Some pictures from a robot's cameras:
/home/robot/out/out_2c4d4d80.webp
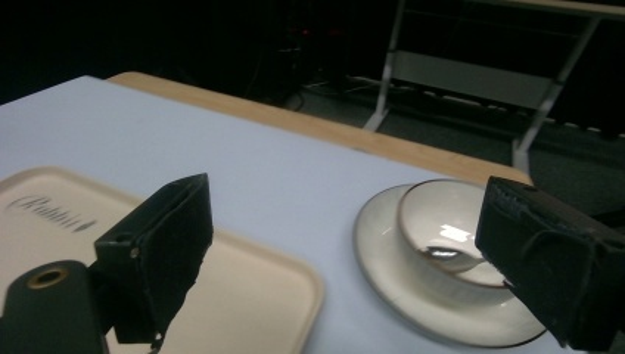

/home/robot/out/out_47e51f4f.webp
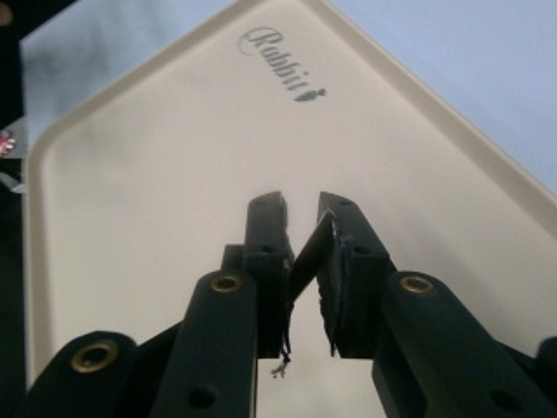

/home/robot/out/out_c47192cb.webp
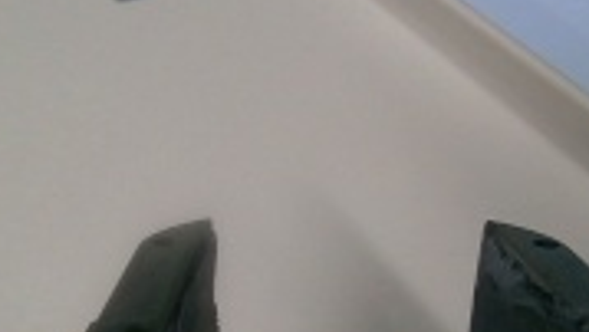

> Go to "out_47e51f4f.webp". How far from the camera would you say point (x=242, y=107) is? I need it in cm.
approximately 26.2 centimetres
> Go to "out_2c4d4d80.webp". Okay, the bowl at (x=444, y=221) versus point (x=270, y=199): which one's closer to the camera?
the bowl at (x=444, y=221)
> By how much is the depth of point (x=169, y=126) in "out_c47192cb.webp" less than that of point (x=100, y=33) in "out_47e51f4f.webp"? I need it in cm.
19.5 centimetres
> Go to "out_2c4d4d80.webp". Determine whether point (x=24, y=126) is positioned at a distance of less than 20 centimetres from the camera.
no
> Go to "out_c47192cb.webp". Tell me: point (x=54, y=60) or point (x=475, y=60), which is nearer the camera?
point (x=475, y=60)
